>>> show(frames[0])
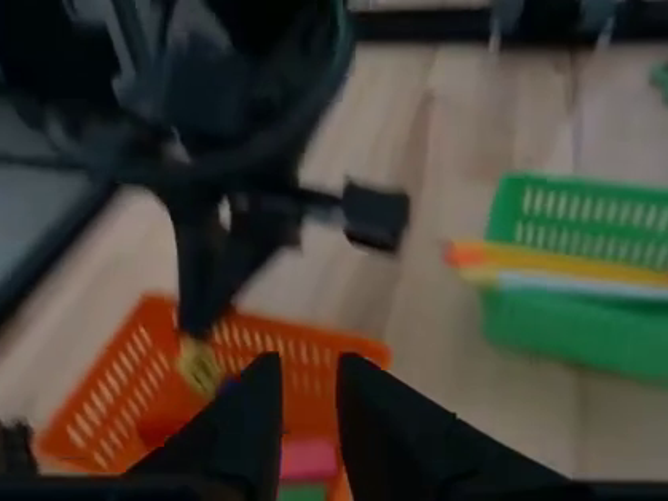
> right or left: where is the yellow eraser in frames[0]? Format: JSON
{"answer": "left"}
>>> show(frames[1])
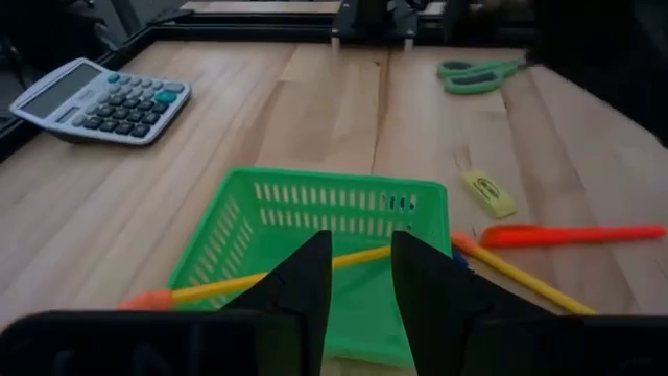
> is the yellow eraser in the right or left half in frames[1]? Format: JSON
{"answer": "right"}
